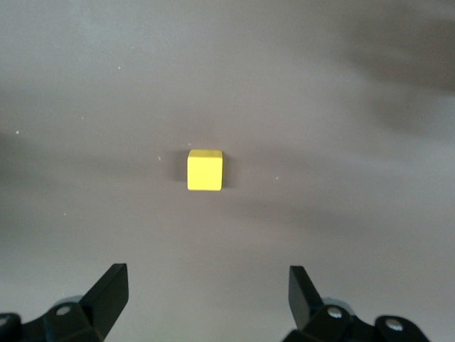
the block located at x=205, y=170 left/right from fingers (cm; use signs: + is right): -2
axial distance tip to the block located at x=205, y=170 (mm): 239
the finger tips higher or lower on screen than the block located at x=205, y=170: lower
